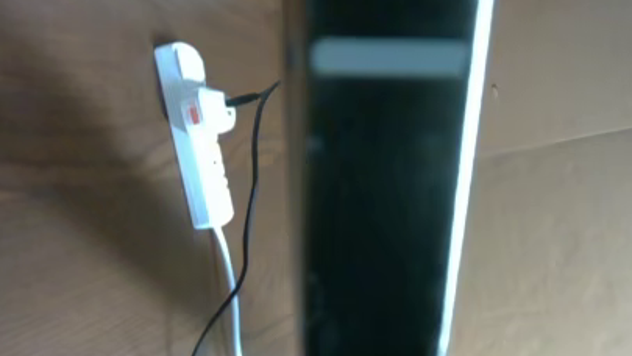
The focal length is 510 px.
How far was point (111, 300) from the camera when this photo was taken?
44.2cm

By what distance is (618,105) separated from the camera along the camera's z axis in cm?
81.1

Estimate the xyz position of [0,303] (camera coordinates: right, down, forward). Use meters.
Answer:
(-0.207, 0.083, 0.348)

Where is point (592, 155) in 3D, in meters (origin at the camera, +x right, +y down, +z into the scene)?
(0.472, -0.039, 0.828)

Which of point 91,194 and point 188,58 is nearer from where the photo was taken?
point 91,194

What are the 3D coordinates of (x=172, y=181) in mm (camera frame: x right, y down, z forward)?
(-152, 5, 558)

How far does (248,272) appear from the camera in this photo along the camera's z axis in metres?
0.68

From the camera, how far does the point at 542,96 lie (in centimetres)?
84.9

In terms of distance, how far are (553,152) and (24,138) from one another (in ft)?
2.54

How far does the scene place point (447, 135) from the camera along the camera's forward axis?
0.04 m

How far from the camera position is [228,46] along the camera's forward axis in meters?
0.75

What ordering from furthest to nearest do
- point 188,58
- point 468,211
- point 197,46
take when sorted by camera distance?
1. point 468,211
2. point 197,46
3. point 188,58

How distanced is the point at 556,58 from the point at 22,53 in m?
0.77

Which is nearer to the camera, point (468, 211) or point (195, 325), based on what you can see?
point (195, 325)

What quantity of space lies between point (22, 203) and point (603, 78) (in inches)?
33.04

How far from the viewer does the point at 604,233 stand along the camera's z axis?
32.52 inches

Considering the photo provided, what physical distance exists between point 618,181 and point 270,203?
58.2 cm

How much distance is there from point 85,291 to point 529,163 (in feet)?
2.38

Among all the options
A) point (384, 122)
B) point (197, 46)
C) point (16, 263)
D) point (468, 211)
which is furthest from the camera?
point (468, 211)

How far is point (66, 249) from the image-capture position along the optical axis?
0.41 metres

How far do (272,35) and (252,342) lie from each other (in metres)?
0.55

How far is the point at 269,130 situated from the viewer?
2.731ft

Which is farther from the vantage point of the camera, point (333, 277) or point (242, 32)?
point (242, 32)
